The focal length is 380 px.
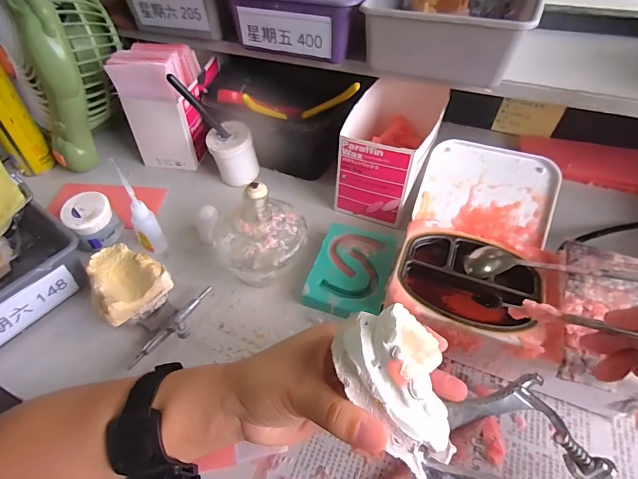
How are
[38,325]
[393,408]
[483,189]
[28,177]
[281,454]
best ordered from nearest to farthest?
[393,408] < [281,454] < [38,325] < [483,189] < [28,177]

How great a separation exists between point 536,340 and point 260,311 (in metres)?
0.23

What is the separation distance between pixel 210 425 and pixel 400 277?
0.19 m

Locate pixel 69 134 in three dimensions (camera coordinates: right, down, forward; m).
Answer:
(-0.327, -0.138, 0.466)

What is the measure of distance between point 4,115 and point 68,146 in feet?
0.28

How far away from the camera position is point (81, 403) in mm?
246

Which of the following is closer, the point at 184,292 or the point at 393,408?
the point at 393,408

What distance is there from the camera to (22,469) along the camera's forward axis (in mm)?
219

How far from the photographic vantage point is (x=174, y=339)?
1.137 feet

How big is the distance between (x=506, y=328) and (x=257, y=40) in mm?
404

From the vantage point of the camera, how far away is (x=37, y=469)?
0.723 feet

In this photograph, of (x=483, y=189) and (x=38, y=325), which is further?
(x=483, y=189)

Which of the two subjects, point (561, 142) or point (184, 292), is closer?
point (184, 292)

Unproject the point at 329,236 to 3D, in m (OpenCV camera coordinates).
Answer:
(0.009, -0.003, 0.411)

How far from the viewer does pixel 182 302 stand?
0.37 m

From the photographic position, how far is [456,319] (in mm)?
310

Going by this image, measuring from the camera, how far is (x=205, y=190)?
505mm

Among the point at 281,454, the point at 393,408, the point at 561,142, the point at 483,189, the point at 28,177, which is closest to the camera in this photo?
the point at 393,408

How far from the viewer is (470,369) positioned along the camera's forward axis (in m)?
0.34

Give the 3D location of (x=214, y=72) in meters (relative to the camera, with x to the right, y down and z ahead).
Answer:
(-0.154, -0.245, 0.541)

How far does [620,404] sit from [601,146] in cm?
39.0

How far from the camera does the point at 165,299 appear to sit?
35.7 cm

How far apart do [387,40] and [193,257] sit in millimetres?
309
